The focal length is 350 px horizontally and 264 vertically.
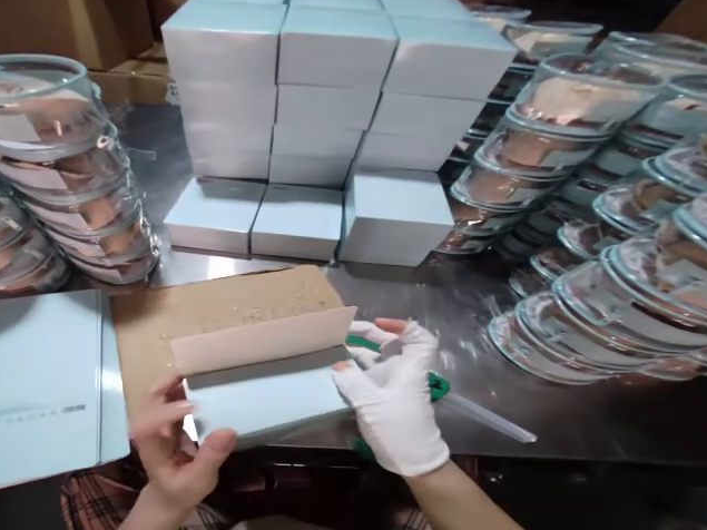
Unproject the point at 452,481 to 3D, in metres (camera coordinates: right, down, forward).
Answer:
(0.070, 0.200, 0.243)

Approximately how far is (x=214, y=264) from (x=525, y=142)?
2.665m

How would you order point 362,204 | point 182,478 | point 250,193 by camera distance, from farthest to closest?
point 250,193
point 362,204
point 182,478

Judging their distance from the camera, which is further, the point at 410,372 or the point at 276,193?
the point at 276,193

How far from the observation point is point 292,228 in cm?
57.5

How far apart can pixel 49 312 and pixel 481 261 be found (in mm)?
706

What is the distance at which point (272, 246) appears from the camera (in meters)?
0.580

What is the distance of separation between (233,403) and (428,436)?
13.8cm

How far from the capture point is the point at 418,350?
0.270m

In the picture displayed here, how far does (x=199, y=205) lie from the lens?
0.576m

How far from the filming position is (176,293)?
49.2cm

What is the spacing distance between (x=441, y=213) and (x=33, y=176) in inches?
19.99

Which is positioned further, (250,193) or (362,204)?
(250,193)

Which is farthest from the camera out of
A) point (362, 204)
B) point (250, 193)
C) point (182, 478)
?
point (250, 193)

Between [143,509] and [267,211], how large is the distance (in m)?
0.538

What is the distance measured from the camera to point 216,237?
1.820 feet

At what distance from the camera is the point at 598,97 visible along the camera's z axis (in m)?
0.508

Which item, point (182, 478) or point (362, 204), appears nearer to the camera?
point (182, 478)

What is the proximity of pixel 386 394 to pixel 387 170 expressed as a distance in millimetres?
491

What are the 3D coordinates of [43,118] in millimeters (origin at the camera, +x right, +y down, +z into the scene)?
(-278, -179, 294)

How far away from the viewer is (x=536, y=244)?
670 millimetres

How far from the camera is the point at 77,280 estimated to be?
1.631 feet

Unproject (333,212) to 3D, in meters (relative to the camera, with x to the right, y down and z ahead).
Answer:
(-0.039, -0.113, 0.623)
